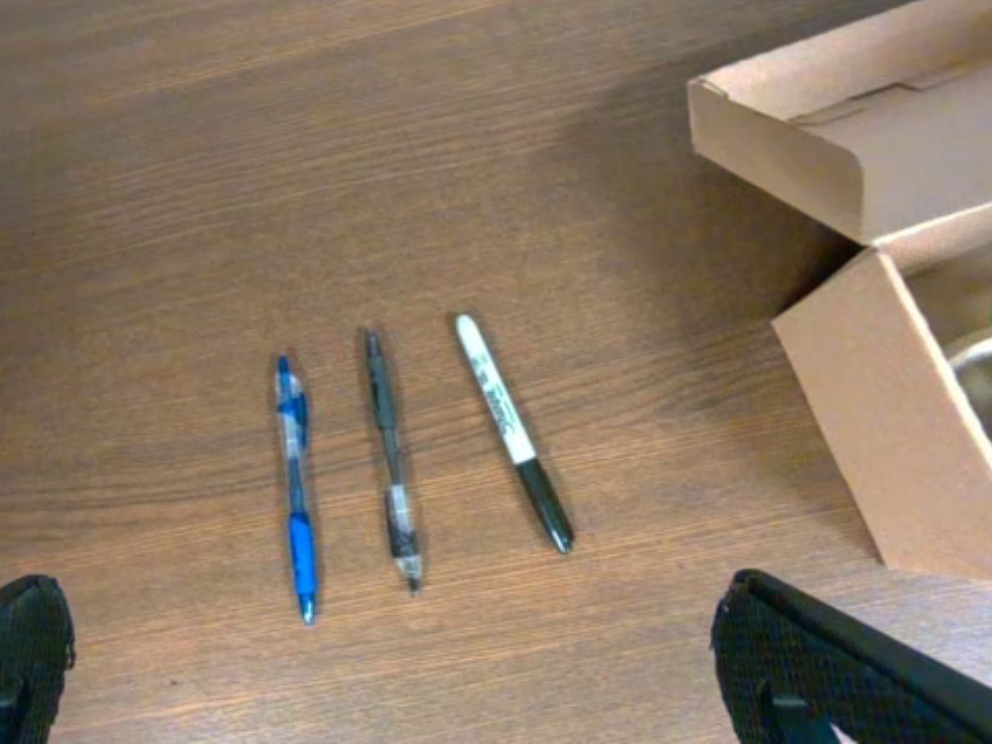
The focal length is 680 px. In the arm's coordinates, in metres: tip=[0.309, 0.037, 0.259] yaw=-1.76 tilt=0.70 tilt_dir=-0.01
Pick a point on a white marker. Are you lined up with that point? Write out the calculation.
White marker: pixel (538, 486)
Going straight down, the gripper lands at: (469, 554)
Offset right in the image: about 0.036 m
Offset up in the image: about 0.034 m
Image right, in the arm's axes = (cos(yaw), sin(yaw)) = (cos(-1.76), sin(-1.76)) = (-0.188, -0.982)
Image up, in the arm's axes = (-sin(yaw), cos(yaw)) = (0.982, -0.188)
Move = offset right * image right + offset up * image up = 0.036 * (-0.188, -0.982) + 0.034 * (0.982, -0.188) = (0.027, -0.042) m
Goal = tip + move = (0.309, 0.037) + (0.027, -0.042) = (0.336, -0.005) m
Distance to move = sqrt(0.027^2 + (-0.042)^2) = 0.050 m
Lined up (within 0.02 m)? 0.050 >= 0.02, so no
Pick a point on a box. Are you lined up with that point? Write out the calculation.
Box: pixel (890, 121)
Going straight down, the gripper lands at: (469, 554)
Offset right in the image: about 0.209 m
Offset up in the image: about 0.207 m
Image right, in the arm's axes = (cos(yaw), sin(yaw)) = (cos(-1.76), sin(-1.76)) = (-0.188, -0.982)
Image up, in the arm's axes = (-sin(yaw), cos(yaw)) = (0.982, -0.188)
Move = offset right * image right + offset up * image up = 0.209 * (-0.188, -0.982) + 0.207 * (0.982, -0.188) = (0.164, -0.244) m
Goal = tip + move = (0.309, 0.037) + (0.164, -0.244) = (0.473, -0.207) m
Distance to move = sqrt(0.164^2 + (-0.244)^2) = 0.294 m
Lined up (within 0.02 m)? 0.294 >= 0.02, so no
